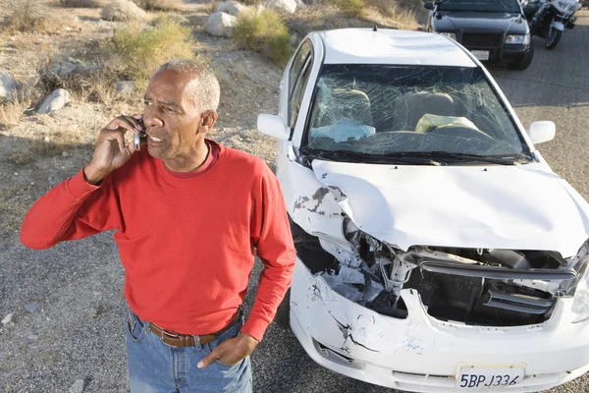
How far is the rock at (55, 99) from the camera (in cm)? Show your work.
Edges: (38, 113), (67, 90)
Real span ≈ 42.6 cm
Span in pixels = √((67 - 38)² + (113 - 90)²) = 37 px
Focal length ≈ 560 px
Distance = focal length × real span / span in pixels = 560 × 42.6 / 37 = 644.8 cm
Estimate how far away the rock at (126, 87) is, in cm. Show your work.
Edges: (115, 86), (134, 86)
Real span ≈ 23.2 cm
Span in pixels = 134 - 115 = 19 px
Distance = focal length × real span / span in pixels = 560 × 23.2 / 19 = 683.8 cm
